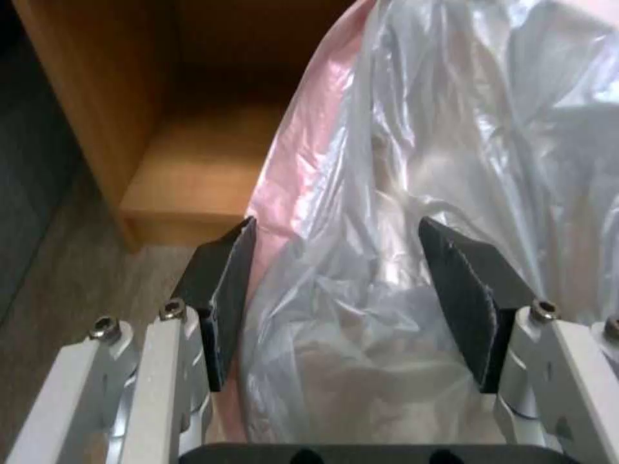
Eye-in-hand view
distance camera to the surface at <88, 202> ... 491 mm
measured depth of the surface at <265, 77> ... 568 mm
distance camera to the surface at <65, 227> ... 466 mm
